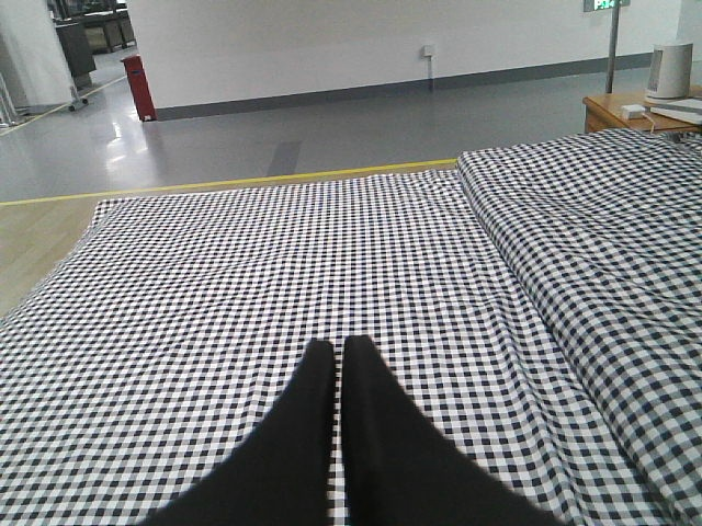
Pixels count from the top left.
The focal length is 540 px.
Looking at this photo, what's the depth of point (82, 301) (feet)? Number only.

3.6

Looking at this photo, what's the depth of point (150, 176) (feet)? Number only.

11.2

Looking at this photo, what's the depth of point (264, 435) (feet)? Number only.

0.3

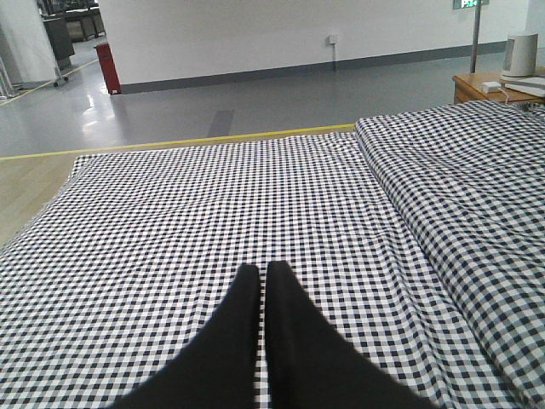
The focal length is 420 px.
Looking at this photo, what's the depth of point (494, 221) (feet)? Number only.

2.5

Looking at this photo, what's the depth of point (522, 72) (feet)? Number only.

5.3

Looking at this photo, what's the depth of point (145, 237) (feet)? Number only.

3.4

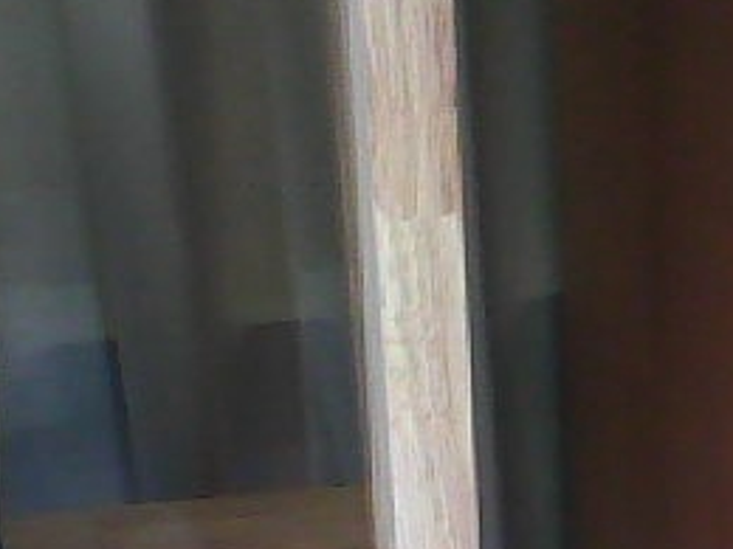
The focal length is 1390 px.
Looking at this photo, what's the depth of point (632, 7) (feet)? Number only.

2.0

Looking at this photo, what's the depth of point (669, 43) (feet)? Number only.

1.8

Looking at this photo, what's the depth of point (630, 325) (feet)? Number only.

2.1

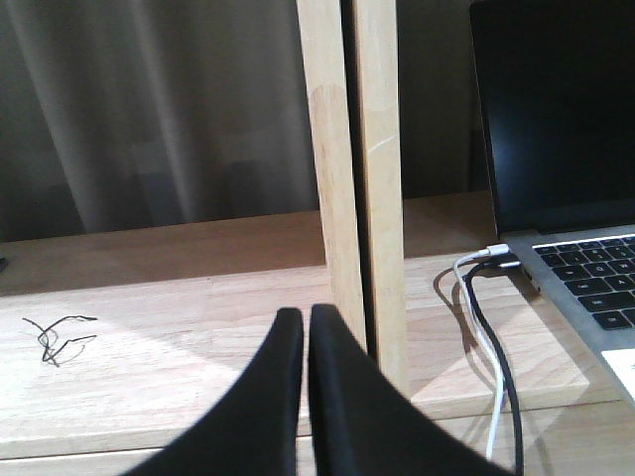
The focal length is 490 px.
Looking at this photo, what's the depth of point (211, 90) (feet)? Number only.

2.0

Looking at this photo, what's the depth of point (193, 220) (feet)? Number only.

2.2

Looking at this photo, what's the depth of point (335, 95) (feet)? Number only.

0.7

